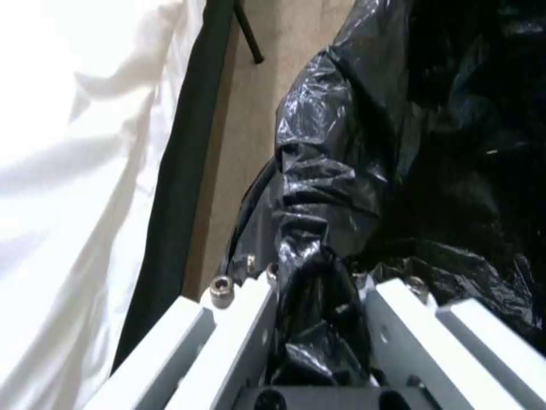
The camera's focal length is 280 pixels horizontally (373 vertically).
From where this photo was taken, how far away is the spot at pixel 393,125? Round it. 5 in
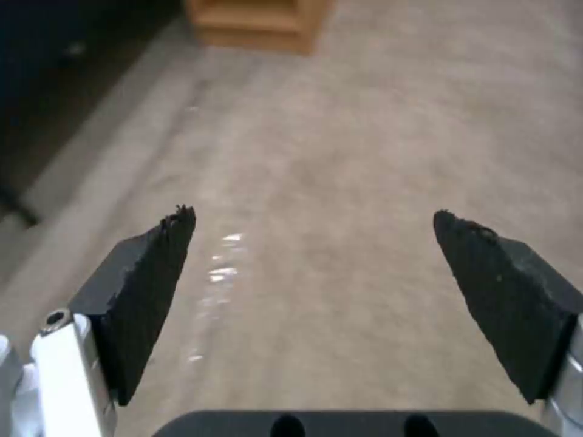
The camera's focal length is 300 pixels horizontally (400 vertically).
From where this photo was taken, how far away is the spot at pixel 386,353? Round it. 18 in
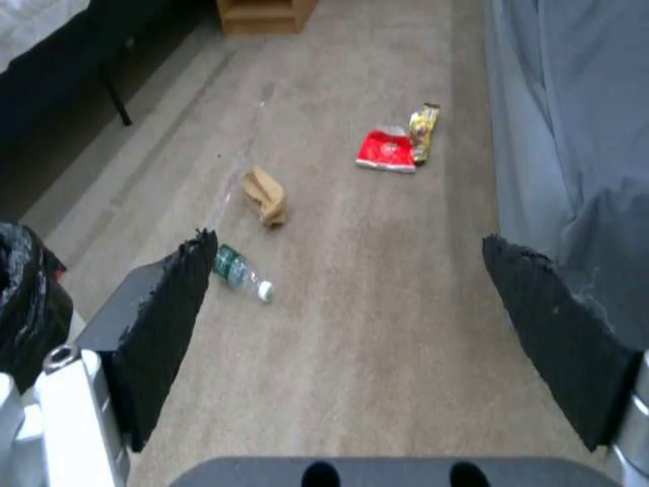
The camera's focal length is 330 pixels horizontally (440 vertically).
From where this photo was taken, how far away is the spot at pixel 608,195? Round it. 15 in
